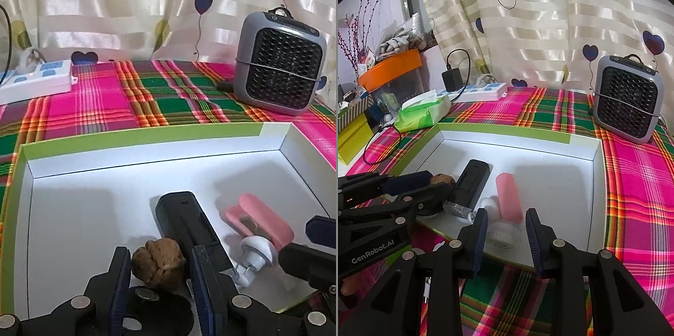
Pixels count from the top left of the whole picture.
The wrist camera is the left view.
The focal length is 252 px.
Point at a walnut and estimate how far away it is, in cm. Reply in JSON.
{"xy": [157, 265], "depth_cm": 11.8}
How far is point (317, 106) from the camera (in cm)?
36.7
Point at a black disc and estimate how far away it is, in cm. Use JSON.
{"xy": [160, 319], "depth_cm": 10.5}
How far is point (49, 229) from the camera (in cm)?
15.6
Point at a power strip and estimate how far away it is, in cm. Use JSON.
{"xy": [32, 84], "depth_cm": 27.9}
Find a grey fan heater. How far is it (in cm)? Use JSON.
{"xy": [277, 64], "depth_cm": 26.3}
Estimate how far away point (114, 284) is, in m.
0.09
